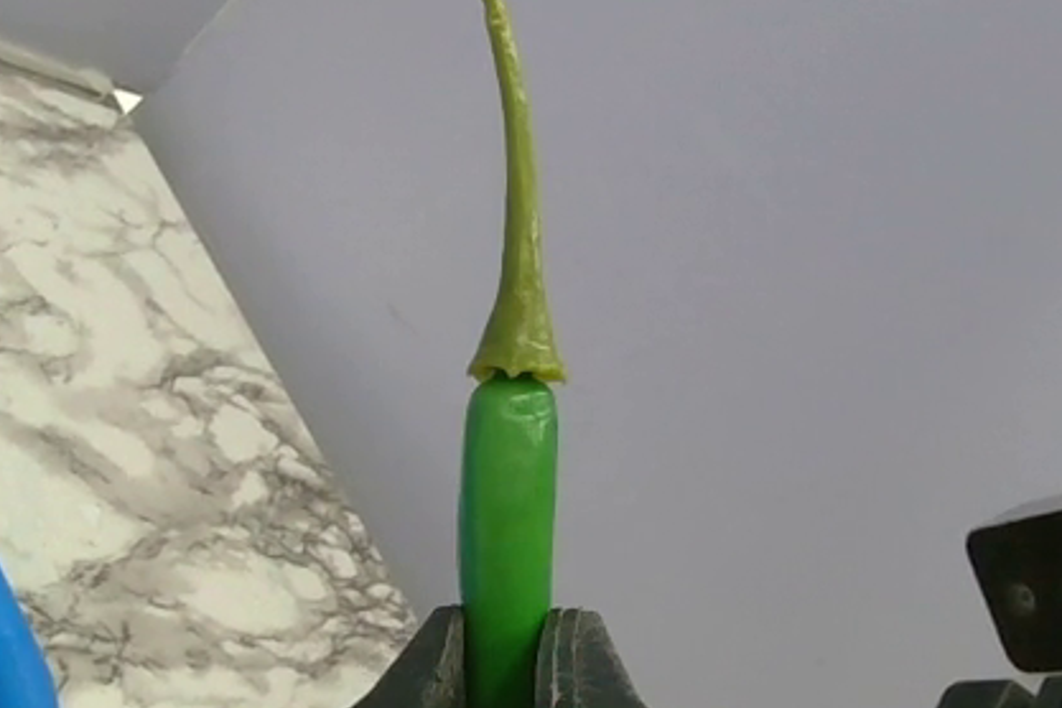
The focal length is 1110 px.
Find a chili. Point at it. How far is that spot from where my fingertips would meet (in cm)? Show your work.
Where the fingertips would meet: pixel (508, 633), depth ≈ 14.9 cm
Chili: pixel (510, 457), depth ≈ 13.9 cm
Forward = object depth - fingertip depth = 13.9 - 14.9 = -1.0 cm
Right of the fingertips ≈ 0.1 cm
Down from the fingertips ≈ -2.3 cm
Straight-line distance = sqrt(forward^2 + right^2 + down^2) = sqrt((-1.0)^2 + 0.1^2 + (-2.3)^2) = 2.5 cm
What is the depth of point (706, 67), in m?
0.664
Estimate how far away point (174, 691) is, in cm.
50.1
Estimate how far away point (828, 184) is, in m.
0.641
